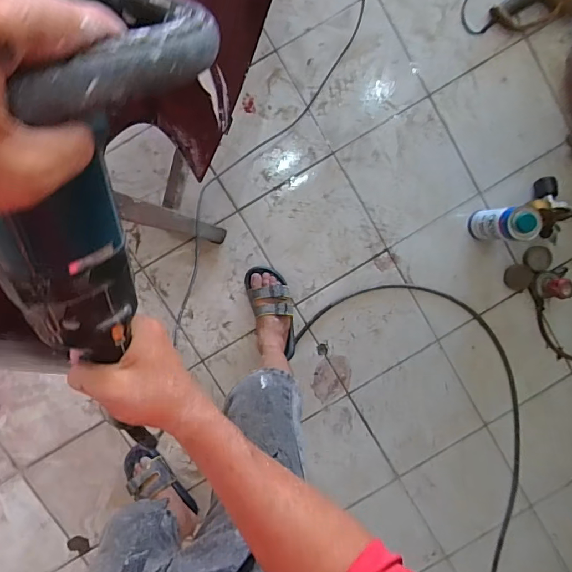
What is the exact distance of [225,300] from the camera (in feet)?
3.954

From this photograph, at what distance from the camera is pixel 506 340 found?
4.131 feet

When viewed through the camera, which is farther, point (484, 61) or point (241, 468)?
point (484, 61)

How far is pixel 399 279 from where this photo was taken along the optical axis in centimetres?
122.2

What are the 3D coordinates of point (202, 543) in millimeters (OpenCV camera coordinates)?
(-106, 325, 561)

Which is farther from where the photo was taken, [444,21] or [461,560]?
[461,560]

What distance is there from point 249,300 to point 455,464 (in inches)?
30.57

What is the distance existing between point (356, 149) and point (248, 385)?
72.1 centimetres

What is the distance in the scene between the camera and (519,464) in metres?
1.311

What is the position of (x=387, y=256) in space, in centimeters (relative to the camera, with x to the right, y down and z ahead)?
(27.7, -8.1, 121.7)

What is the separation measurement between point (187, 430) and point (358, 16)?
1.139 m

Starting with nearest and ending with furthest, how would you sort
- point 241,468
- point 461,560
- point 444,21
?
point 241,468, point 444,21, point 461,560

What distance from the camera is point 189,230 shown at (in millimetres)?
884

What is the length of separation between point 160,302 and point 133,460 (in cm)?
44.4

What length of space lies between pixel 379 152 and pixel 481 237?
34.7 centimetres

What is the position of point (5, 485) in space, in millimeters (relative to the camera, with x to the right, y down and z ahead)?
(-768, 545, 1216)

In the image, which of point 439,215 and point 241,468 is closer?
point 241,468

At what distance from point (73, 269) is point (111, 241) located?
0.107 ft

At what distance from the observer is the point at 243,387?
2.523 feet

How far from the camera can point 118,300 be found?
0.342m

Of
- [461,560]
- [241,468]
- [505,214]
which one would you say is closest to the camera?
[241,468]

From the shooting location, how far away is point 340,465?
1277 mm

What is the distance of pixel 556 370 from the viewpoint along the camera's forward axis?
126.2cm
